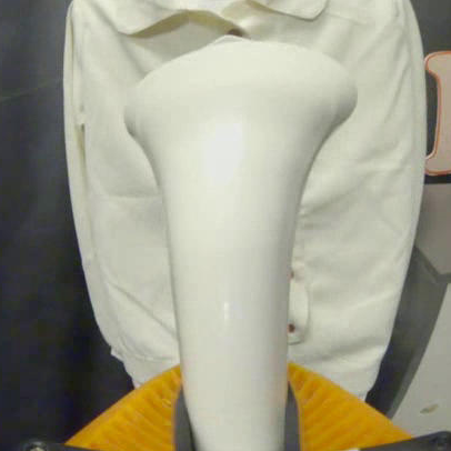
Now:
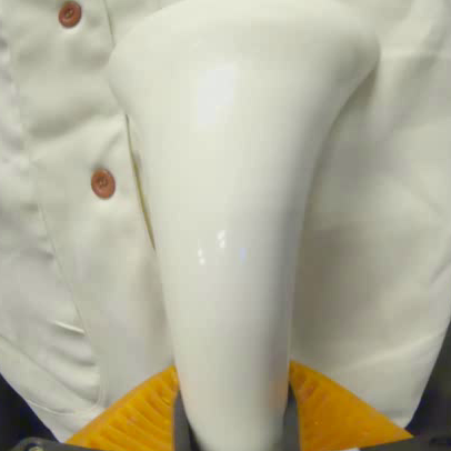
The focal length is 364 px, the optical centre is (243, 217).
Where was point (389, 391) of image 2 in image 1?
[375, 322]
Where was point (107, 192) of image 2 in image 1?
hidden
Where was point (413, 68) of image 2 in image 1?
[395, 171]
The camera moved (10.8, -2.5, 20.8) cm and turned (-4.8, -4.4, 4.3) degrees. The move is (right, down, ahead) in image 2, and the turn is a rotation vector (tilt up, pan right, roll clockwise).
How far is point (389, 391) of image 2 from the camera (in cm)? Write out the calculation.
Match in image 1: (375, 322)
Lens distortion: too large to triangulate
Estimated depth ~ 18.8 cm
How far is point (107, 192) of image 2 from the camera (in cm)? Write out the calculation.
Match in image 1: hidden, so can't triangulate
Estimated depth ~ 17.2 cm
